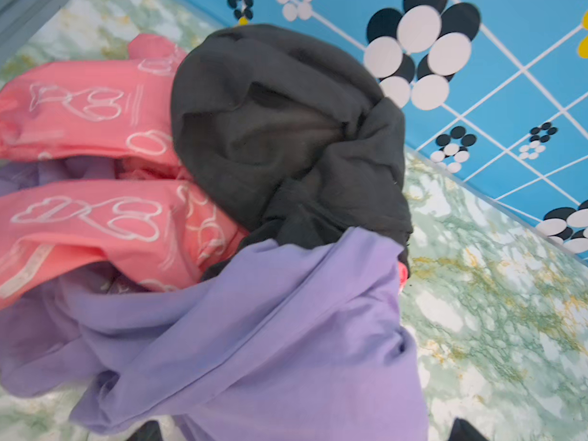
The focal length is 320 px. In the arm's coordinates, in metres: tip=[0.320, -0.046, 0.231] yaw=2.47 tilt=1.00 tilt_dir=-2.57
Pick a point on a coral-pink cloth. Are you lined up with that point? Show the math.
Coral-pink cloth: at (72, 108)
Going straight down, the gripper lands at: (224, 431)
Gap right in the image ~ -0.124 m
Gap up in the image ~ 0.202 m
Image right, in the arm's axes = (cos(yaw), sin(yaw)) = (cos(2.47), sin(2.47)) = (-0.783, 0.622)
Image up, in the arm's axes = (-sin(yaw), cos(yaw)) = (-0.622, -0.783)
Move = gap right * image right + gap up * image up = -0.124 * (-0.783, 0.622) + 0.202 * (-0.622, -0.783) = (-0.029, -0.235) m
Goal = tip + move = (0.320, -0.046) + (-0.029, -0.235) = (0.291, -0.281) m
Length of the move = sqrt((-0.029)**2 + (-0.235)**2) = 0.237 m
Lined up (within 0.02 m)? 0.237 >= 0.02, so no
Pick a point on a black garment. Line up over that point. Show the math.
Black garment: at (289, 130)
Going straight down, the gripper lands at: (224, 431)
Gap right in the image ~ 0.036 m
Gap up in the image ~ 0.214 m
Image right, in the arm's axes = (cos(yaw), sin(yaw)) = (cos(2.47), sin(2.47)) = (-0.783, 0.622)
Image up, in the arm's axes = (-sin(yaw), cos(yaw)) = (-0.622, -0.783)
Move = gap right * image right + gap up * image up = 0.036 * (-0.783, 0.622) + 0.214 * (-0.622, -0.783) = (-0.161, -0.145) m
Goal = tip + move = (0.320, -0.046) + (-0.161, -0.145) = (0.159, -0.191) m
Length of the move = sqrt((-0.161)**2 + (-0.145)**2) = 0.217 m
Lined up before the move (within 0.02 m)? 0.217 >= 0.02, so no
